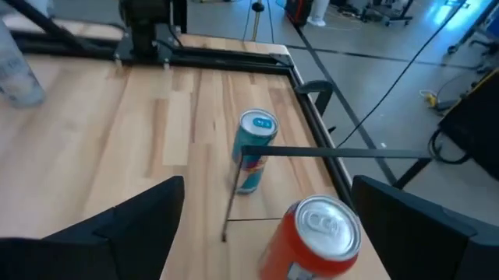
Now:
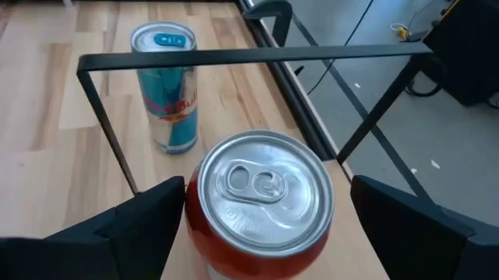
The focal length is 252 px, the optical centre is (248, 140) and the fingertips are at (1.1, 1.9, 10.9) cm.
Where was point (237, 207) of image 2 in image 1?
[313, 233]
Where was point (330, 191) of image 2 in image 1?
[360, 233]
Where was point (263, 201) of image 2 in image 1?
[326, 233]
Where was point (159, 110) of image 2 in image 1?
[244, 164]
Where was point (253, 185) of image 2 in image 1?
[321, 224]
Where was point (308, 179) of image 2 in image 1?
[348, 225]
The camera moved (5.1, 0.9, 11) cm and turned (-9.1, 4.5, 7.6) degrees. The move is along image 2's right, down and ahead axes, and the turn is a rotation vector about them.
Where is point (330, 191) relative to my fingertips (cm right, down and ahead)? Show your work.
Match in image 1: (360, 233)
Lens distortion: small, but the parallax is too slight for a reliable depth
Depth by eye ≈ 10.4 cm
Right of the camera = (x - centre x) × depth / focal length = (330 - 248) × 10.4 / 252 = 3.4 cm
Down from the camera = (y - centre y) × depth / focal length = (191 - 140) × 10.4 / 252 = 2.1 cm
Offset = (right, down, depth) - fingertips = (3.4, 2.1, 10.4) - (1.1, 1.9, 10.9) = (2.3, 0.2, -0.5) cm
Would the fingertips close on that exact spot? maybe
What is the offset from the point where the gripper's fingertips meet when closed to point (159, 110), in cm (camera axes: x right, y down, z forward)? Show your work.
Match in image 1: (244, 164)
Lens distortion: small
Without the rotation = (244, 164) rotated by (9.1, -4.5, -7.6) degrees = (225, 126)
Disparity in x = 225 - 159 = 66 px
Pixels from centre = 225 - 248 = -23 px
Depth = (focal length × move right - pixels from centre × move ahead) / disparity = (252 × 5.1 - (-23) × 11) / 66 = (1285.2 - (-253)) / 66 = 1538.2 / 66 = 23.3 cm
Right of the camera = (x - centre x) × depth / focal length = (159 - 248) × 23.3 / 252 = -8.2 cm
Down from the camera = (y - centre y) × depth / focal length = (110 - 140) × 23.3 / 252 = -2.8 cm
Offset = (right, down, depth) - fingertips = (-8.2, -2.8, 23.3) - (1.1, 1.9, 10.9) = (-9.3, -4.7, 12.4) cm
Would the fingertips close on that exact spot? no
